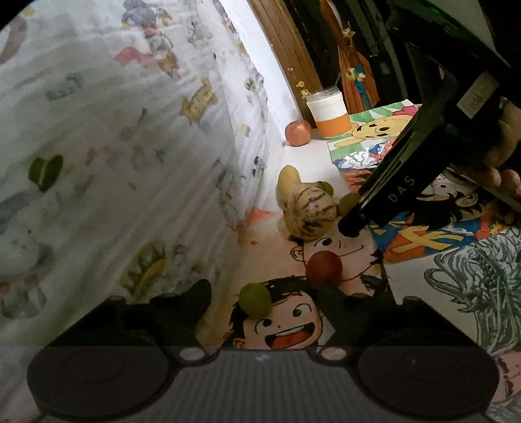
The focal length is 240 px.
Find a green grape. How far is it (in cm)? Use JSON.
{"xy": [255, 299], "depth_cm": 17.5}
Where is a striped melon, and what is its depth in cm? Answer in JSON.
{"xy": [309, 215], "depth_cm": 21.6}
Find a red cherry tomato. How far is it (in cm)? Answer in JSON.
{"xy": [325, 266], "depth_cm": 17.4}
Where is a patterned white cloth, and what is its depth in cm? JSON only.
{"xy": [114, 146], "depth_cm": 9.6}
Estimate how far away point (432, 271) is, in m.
0.143
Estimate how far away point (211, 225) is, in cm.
16.8
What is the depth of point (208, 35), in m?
0.266
